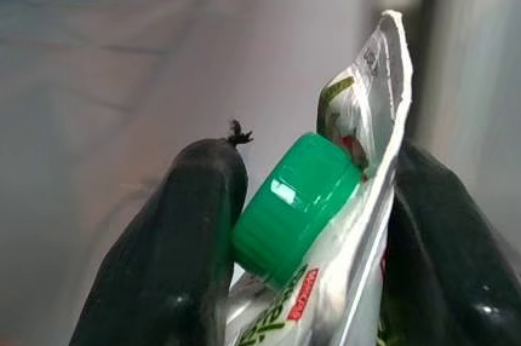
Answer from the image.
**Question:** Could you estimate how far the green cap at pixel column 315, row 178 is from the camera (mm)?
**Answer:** 76

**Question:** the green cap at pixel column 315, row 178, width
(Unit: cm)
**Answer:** 1.1

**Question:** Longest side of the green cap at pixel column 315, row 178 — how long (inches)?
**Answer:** 1.0

